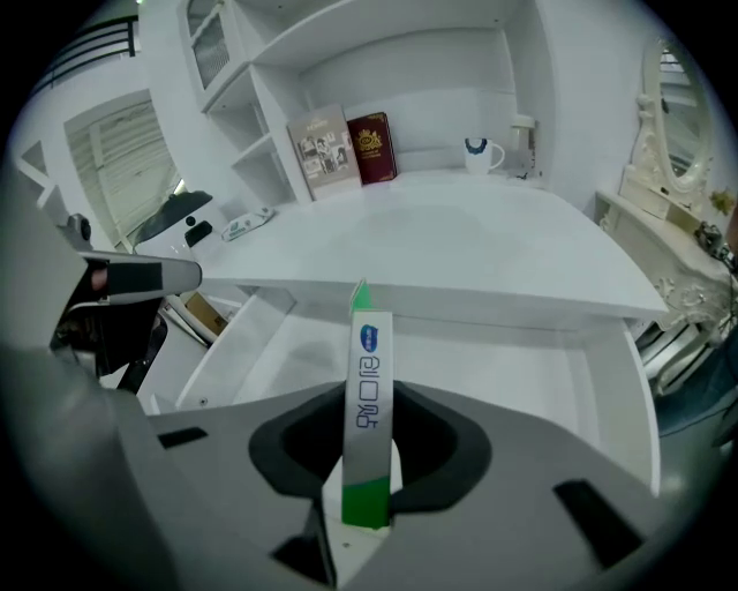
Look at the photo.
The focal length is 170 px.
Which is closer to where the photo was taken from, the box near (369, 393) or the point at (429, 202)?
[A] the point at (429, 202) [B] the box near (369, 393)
B
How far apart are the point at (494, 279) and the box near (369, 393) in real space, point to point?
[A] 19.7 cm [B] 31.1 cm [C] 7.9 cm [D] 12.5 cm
D
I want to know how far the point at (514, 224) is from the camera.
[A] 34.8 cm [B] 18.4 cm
B
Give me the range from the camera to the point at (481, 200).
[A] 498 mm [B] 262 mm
B
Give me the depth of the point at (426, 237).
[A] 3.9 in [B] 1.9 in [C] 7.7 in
C
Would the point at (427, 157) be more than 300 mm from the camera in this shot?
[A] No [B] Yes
B
